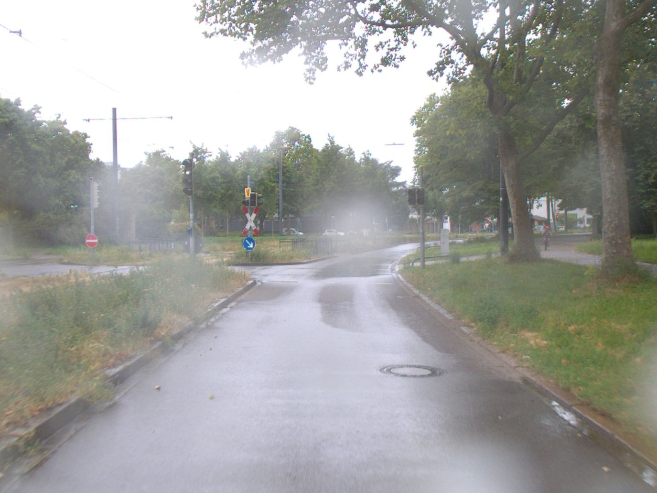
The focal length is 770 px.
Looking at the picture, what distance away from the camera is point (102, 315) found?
9420mm

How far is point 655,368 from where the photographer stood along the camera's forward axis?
781 cm

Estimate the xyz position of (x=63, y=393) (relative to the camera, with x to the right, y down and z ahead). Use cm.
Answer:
(-206, 109, 605)

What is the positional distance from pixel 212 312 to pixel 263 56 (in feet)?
29.0

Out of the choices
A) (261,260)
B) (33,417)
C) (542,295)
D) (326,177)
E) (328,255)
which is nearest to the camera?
(33,417)

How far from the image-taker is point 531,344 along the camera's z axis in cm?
1005

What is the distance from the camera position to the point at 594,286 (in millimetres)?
15031

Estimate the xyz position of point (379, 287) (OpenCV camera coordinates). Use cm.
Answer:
(142, 109, 2166)

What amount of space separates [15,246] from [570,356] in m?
49.7

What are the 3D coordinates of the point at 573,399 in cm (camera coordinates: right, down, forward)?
(235, 140, 740)

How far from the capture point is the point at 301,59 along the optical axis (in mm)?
23548

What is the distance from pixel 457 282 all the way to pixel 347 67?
7740 millimetres

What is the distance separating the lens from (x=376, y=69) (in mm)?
23549

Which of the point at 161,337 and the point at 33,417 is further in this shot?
the point at 161,337

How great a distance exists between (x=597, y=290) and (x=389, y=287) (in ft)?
25.8

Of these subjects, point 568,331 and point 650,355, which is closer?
point 650,355

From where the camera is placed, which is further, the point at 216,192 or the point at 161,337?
the point at 216,192

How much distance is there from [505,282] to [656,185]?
37.4m

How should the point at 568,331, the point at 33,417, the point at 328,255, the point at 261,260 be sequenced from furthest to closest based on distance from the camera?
the point at 328,255 → the point at 261,260 → the point at 568,331 → the point at 33,417

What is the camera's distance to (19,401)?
6290 millimetres

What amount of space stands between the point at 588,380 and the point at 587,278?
10.7 metres

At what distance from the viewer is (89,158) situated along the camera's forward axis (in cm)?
5881

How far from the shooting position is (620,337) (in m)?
9.37
